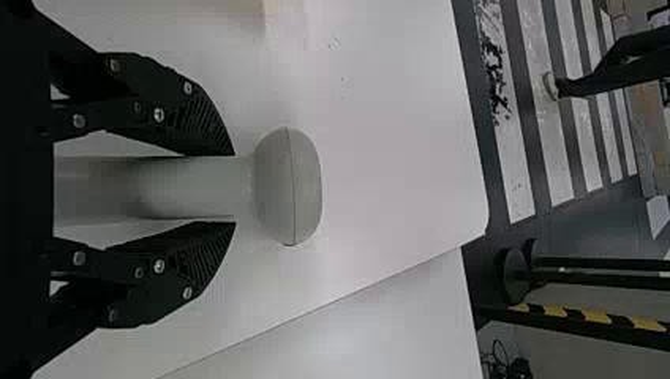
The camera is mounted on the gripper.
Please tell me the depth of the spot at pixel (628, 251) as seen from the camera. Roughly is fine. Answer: about 394 centimetres
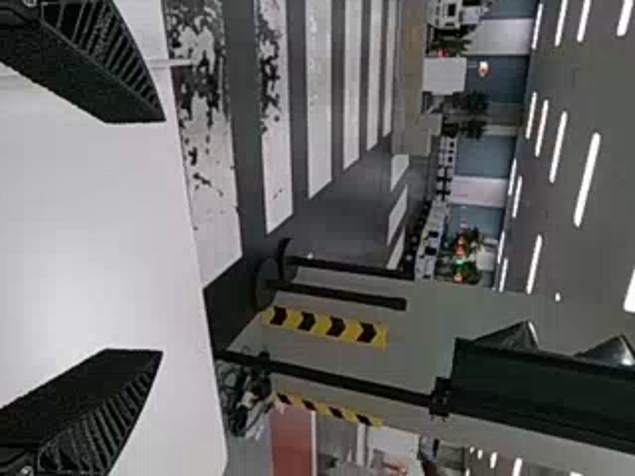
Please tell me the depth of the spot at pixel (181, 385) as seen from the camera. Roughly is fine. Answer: about 67 centimetres
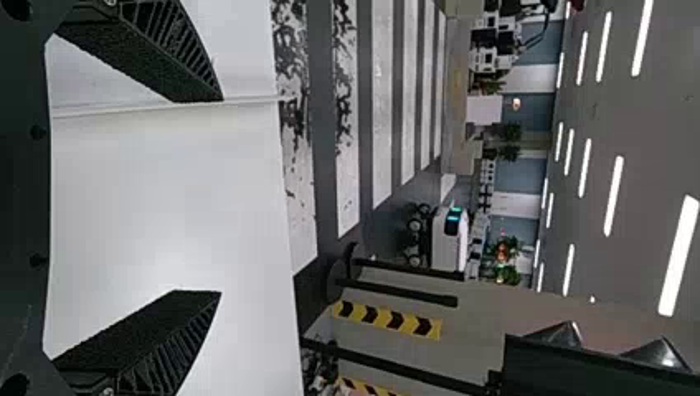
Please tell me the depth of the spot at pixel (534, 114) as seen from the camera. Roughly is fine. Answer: about 1350 centimetres
